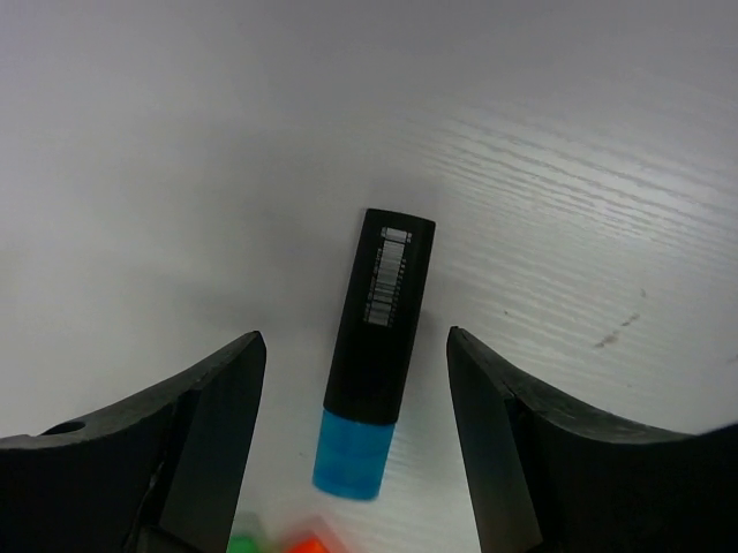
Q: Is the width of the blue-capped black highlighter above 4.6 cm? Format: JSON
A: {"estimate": false}
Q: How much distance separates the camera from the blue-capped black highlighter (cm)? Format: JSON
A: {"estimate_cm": 15.4}
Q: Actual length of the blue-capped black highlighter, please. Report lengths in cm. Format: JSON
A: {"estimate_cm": 10.4}
